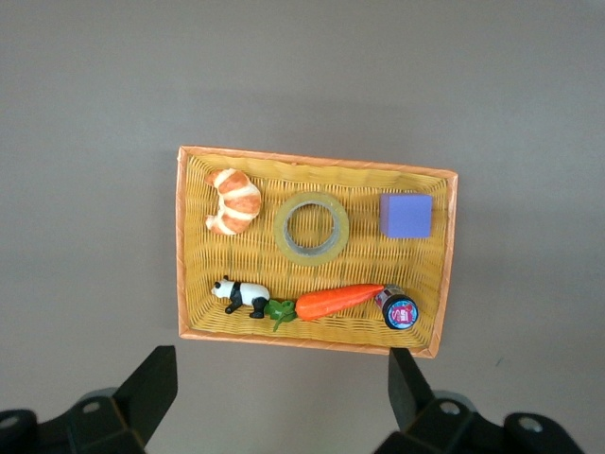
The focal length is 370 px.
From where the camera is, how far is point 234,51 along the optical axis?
0.551 meters

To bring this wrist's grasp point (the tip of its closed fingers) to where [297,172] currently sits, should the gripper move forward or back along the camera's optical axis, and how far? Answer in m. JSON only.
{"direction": "forward", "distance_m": 0.380}

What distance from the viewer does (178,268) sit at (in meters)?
0.532

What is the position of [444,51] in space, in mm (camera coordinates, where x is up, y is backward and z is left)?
(273, -552, -212)

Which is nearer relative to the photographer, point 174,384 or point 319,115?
point 174,384

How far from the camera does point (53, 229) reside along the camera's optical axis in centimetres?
58.9

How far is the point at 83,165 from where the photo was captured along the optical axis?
0.575 metres

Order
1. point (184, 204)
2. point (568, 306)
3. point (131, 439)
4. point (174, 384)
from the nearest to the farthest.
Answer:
point (131, 439) < point (174, 384) < point (184, 204) < point (568, 306)

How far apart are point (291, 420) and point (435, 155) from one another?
513mm

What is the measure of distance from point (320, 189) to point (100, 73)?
14.98 inches

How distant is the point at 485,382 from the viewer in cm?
63.7

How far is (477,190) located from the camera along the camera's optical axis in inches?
23.02

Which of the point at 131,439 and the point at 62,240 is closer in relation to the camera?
the point at 131,439

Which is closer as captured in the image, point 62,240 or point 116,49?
point 116,49

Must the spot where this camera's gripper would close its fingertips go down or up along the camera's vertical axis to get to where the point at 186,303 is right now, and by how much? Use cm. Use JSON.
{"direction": "down", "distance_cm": 4.7}

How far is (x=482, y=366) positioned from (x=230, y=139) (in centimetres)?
57.2

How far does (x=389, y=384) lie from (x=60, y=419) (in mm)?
115

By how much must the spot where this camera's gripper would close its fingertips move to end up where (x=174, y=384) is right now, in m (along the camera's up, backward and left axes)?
(-0.001, 0.015, 0.043)

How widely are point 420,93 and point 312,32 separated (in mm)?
188

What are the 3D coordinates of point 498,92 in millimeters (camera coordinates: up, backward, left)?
(215, -562, -299)

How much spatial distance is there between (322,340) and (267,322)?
0.093m

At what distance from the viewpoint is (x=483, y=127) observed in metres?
0.570

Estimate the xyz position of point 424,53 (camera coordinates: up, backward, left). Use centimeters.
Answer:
(27.0, -55.3, -18.1)

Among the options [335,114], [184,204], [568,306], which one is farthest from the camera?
[568,306]

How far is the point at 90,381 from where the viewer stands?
24.82 inches

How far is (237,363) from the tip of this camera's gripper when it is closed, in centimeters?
50.3

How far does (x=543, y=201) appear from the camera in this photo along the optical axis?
23.17 inches
